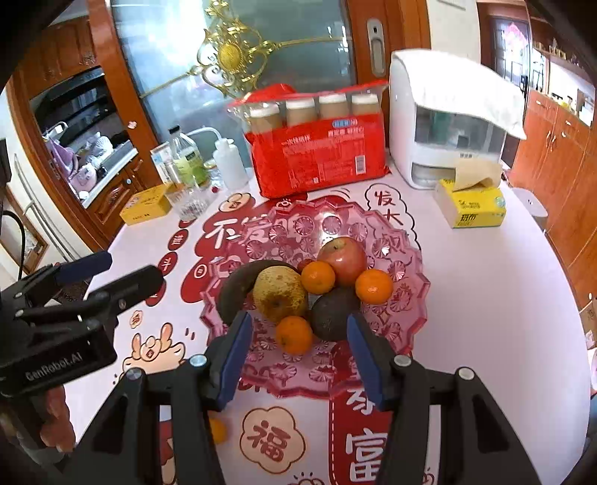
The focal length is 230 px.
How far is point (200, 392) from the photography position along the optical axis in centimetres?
6.2

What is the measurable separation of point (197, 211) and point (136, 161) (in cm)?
139.4

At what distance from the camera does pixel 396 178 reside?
46.9 centimetres

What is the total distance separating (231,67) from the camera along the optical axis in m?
0.40

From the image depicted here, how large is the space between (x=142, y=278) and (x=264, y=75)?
0.56m

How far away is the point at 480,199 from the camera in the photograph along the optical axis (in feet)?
1.03

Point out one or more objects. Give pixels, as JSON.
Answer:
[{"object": "pink glass bowl", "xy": [407, 299]}]

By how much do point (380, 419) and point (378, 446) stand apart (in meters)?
0.04

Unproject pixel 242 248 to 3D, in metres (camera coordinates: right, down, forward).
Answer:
(-0.083, -0.012, 0.326)

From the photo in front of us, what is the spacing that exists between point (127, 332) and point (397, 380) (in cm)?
45.0

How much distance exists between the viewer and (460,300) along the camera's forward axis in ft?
0.89

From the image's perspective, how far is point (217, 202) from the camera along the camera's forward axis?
0.52 meters

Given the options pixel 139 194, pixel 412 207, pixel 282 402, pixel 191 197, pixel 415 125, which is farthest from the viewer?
pixel 139 194

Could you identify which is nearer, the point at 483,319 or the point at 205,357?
the point at 205,357

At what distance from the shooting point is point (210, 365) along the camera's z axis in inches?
2.91

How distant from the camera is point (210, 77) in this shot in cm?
42.3

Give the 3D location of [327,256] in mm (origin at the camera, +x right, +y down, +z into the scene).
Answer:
(35, 0, 289)

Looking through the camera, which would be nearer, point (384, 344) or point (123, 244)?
point (384, 344)
